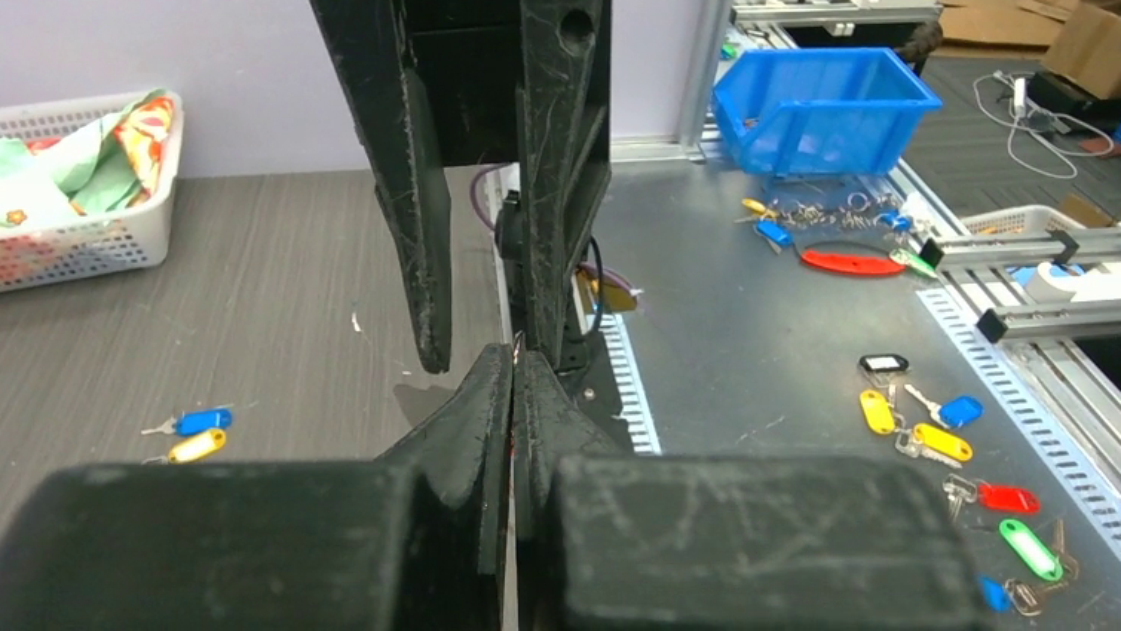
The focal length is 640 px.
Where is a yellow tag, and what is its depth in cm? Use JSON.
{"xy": [937, 438], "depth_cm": 57.3}
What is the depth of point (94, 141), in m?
0.701
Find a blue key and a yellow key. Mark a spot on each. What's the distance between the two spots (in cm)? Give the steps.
Blue key: pixel (198, 422), depth ≈ 58.1 cm
Yellow key: pixel (875, 409), depth ≈ 59.5 cm
Gap in the image plane ≈ 62.5 cm
Depth gap = 59.5 − 58.1 = 1.4 cm
Distance = √(gap in the image plane² + depth gap²) = √(62.5² + 1.4²) = 62.5 cm
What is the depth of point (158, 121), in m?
0.724
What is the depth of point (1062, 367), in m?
0.644
